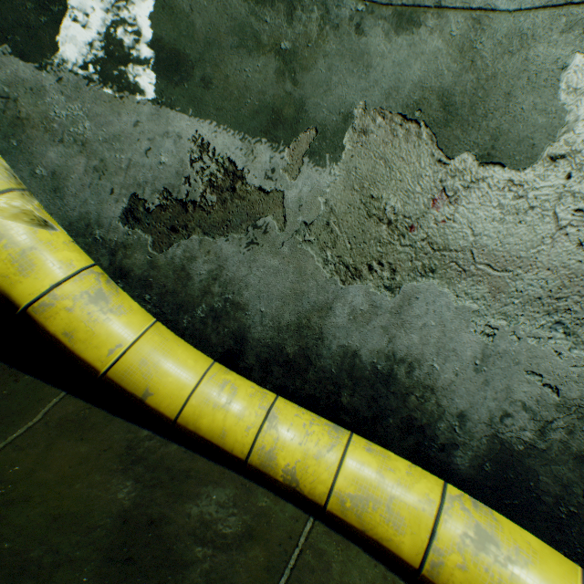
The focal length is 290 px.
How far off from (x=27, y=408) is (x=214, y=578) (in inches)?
54.4

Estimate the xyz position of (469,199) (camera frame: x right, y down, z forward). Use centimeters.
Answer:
(99, -52, 162)

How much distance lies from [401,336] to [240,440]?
1086 millimetres

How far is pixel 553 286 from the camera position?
4.68 ft

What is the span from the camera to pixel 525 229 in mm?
1496

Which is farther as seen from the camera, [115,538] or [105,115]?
[105,115]

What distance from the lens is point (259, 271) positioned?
2.01 m

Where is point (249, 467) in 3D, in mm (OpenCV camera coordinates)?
(-235, 974, 1619)

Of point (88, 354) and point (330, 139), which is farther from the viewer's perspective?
point (330, 139)

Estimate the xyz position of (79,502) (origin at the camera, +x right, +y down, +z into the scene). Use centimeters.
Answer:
(-102, 101, 140)

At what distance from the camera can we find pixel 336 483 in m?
1.42

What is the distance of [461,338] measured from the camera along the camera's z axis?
62.9 inches

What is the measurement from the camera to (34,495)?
4.50ft

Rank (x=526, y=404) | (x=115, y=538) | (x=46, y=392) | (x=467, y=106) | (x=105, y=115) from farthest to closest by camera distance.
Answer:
(x=105, y=115)
(x=46, y=392)
(x=467, y=106)
(x=526, y=404)
(x=115, y=538)

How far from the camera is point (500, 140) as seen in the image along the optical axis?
61.5 inches

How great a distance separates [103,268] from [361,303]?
1.79 meters

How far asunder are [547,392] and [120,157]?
2.82m

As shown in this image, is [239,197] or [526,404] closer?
[526,404]

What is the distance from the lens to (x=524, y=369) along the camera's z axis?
1.46m

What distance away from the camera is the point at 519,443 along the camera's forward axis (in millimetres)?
1431

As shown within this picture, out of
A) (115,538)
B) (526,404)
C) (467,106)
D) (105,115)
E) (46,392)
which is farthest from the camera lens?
(105,115)

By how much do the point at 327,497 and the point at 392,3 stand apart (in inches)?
108

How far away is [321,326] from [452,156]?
126 cm
